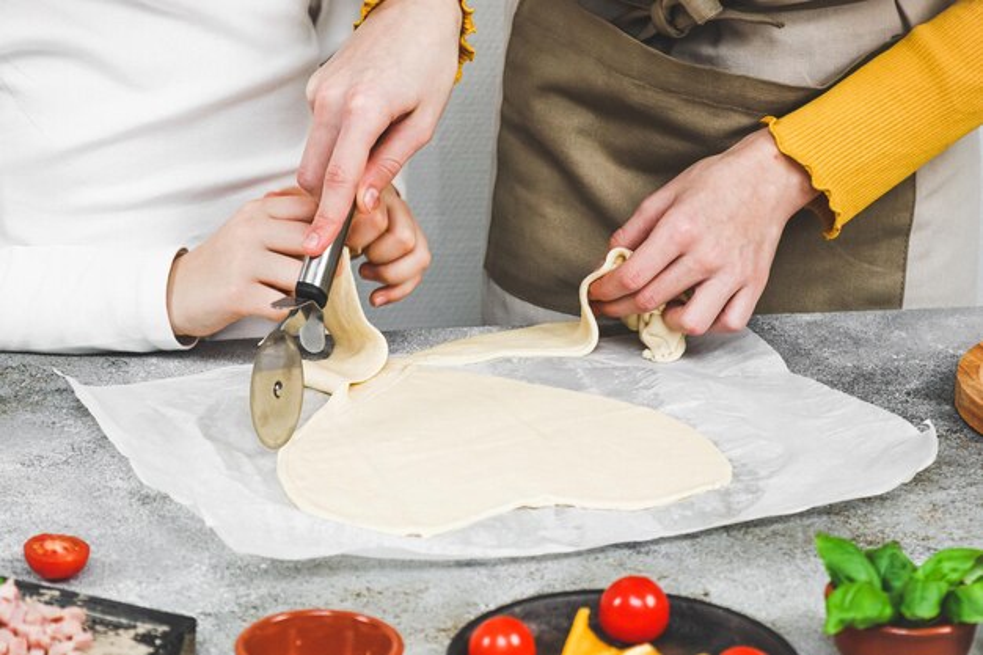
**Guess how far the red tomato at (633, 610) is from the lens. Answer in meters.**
0.798 meters

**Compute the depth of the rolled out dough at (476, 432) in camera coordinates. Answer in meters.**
1.020 meters

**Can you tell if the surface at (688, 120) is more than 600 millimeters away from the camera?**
Yes

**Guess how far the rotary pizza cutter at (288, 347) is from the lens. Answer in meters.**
0.998 meters

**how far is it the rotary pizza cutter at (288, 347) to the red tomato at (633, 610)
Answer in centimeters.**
27.3 centimeters

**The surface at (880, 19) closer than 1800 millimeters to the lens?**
Yes

